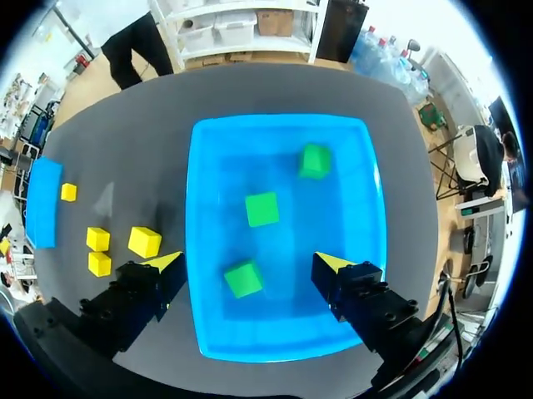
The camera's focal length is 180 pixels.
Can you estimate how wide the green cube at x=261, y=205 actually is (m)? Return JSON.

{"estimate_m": 0.030}

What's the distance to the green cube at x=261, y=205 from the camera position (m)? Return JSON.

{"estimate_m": 0.170}

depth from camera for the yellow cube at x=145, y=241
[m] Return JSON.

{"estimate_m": 0.172}

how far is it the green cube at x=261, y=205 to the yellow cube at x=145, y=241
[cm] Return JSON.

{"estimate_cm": 14.3}

